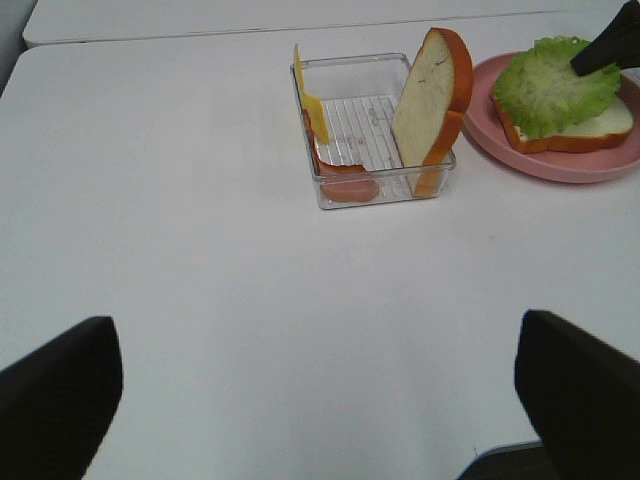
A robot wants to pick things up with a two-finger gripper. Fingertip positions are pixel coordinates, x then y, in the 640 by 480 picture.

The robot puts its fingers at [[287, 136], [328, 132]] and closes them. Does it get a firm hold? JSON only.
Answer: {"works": true}

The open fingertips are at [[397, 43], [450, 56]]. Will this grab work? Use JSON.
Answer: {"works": false, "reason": "off_balance"}

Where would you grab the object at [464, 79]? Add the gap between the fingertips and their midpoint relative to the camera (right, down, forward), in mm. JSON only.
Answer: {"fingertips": [[404, 71], [486, 77]], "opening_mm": 72, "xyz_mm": [114, -129, 445]}

